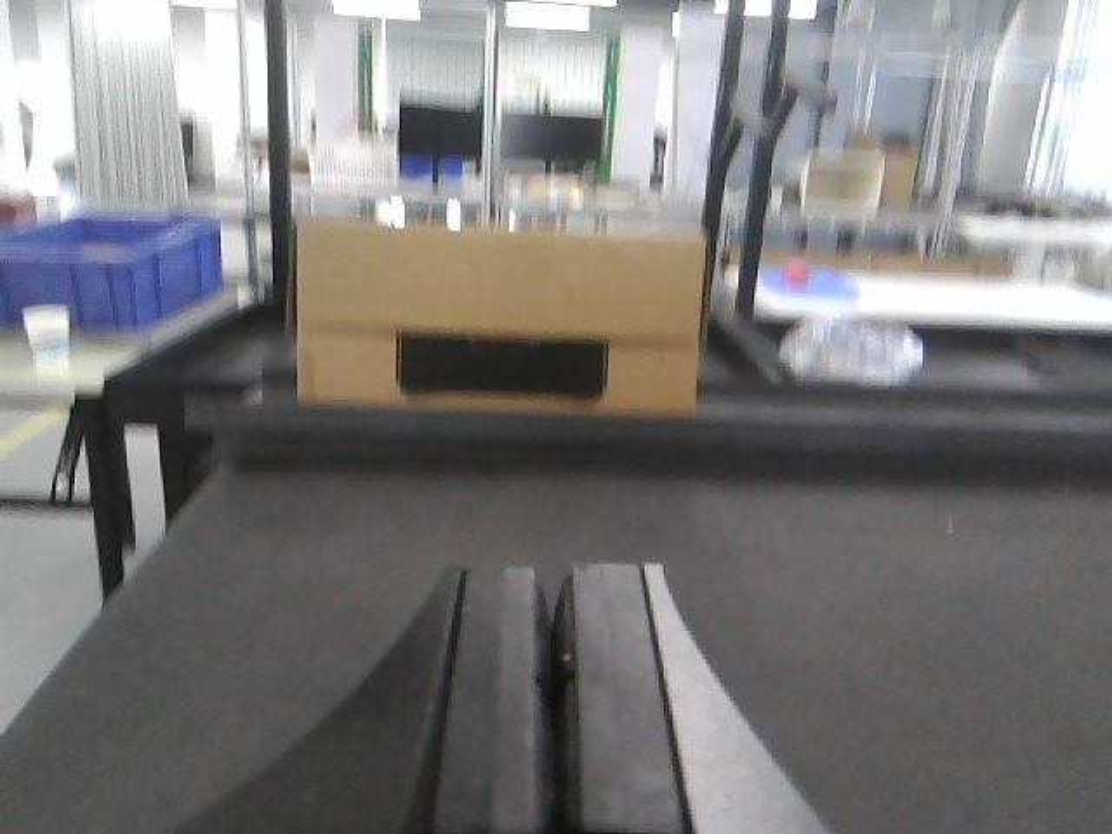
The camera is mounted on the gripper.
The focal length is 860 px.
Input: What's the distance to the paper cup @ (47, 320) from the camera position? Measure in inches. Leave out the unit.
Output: 53.6
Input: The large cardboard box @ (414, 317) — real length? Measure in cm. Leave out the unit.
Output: 44.0
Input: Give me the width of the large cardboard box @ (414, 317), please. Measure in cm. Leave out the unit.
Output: 19.5
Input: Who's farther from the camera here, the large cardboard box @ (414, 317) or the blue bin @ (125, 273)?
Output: blue bin
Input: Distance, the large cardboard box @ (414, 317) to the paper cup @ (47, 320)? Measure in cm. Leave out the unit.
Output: 75.9
